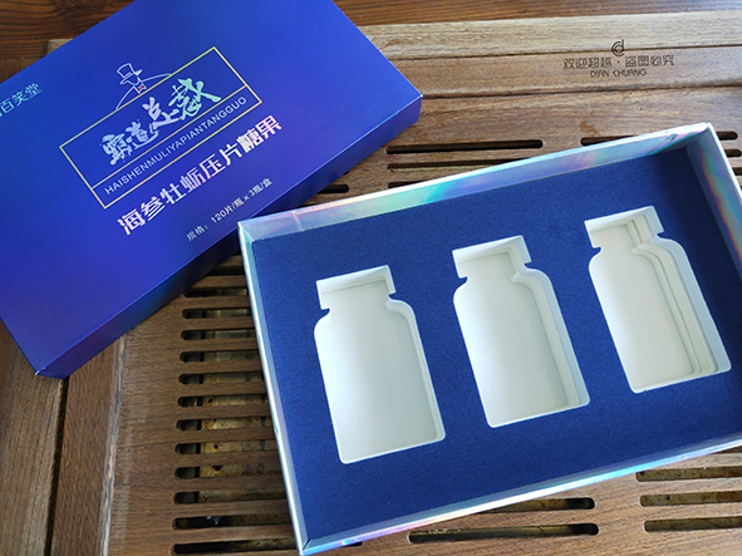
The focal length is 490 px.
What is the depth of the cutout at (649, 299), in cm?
30.4
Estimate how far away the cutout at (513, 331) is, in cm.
30.0
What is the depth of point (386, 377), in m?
0.279
